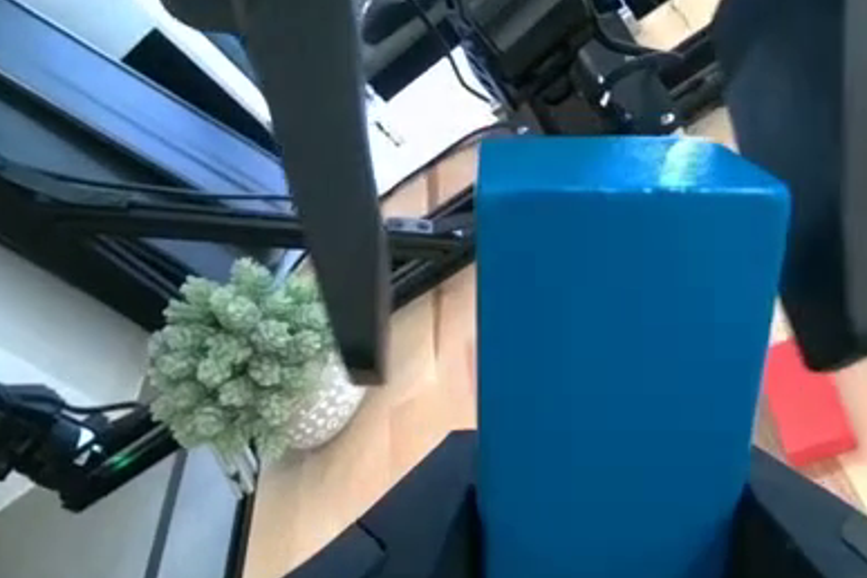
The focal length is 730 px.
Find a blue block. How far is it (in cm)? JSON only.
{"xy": [630, 222], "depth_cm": 6.9}
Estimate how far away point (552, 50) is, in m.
0.490
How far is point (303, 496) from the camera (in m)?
0.541
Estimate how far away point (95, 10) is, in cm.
293.9
